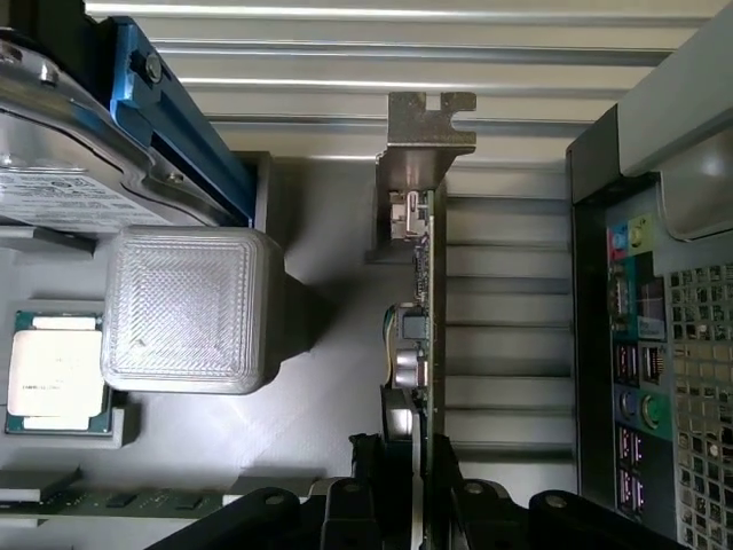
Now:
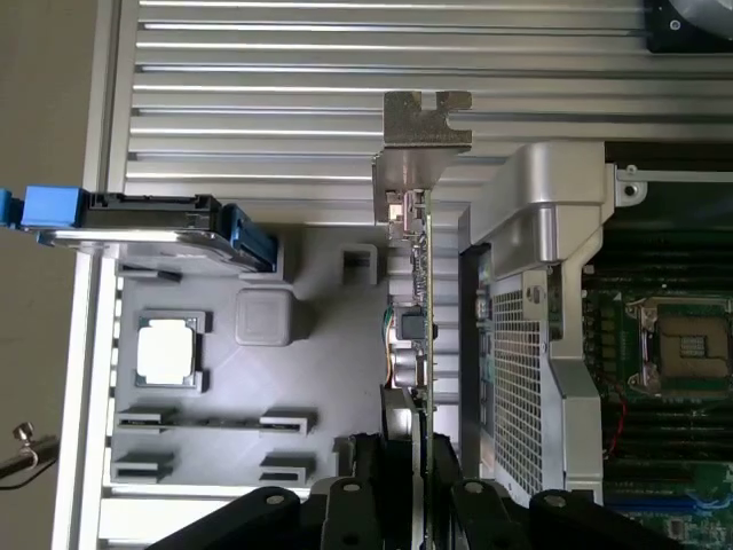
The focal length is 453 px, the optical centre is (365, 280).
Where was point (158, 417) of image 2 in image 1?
[37, 495]
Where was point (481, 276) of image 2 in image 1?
[618, 242]
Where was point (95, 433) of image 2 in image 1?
out of view
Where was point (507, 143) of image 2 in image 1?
[638, 30]
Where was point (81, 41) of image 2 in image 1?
out of view
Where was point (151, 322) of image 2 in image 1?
[37, 321]
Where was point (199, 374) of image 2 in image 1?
[120, 411]
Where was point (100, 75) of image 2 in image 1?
out of view
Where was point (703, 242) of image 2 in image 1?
out of view
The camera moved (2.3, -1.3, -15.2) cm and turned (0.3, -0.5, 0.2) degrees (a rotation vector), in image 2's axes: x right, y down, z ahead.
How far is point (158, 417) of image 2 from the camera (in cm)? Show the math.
Same point in image 1: (37, 495)
Lens distortion: small
With the camera's turn undone = (37, 495) rotated by (-0.3, 0.5, -0.2) degrees = (43, 498)
Parallax in x = 43 - 158 = -115 px
Pixels from centre = 43 - 365 = -322 px
Depth = (focal length · move right - pixels from centre · move ahead) / parallax = (453 · 2.3 - (-322) · (-15.2)) / (-115) = (1041.9 - 4894.4) / (-115) = -3852.5 / (-115) = 33.5 cm
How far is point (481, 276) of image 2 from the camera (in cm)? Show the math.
Same point in image 1: (618, 242)
Lens distortion: small
With the camera's turn undone = (618, 242) rotated by (-0.3, 0.5, -0.2) degrees = (623, 243)
Parallax in x = 623 - 481 = 142 px
Pixels from centre = 623 - 365 = 258 px
Depth = (focal length · move right - pixels from centre · move ahead) / parallax = (453 · 2.3 - 258 · (-15.2)) / 142 = (1041.9 - (-3921.6)) / 142 = 4963.5 / 142 = 35.0 cm
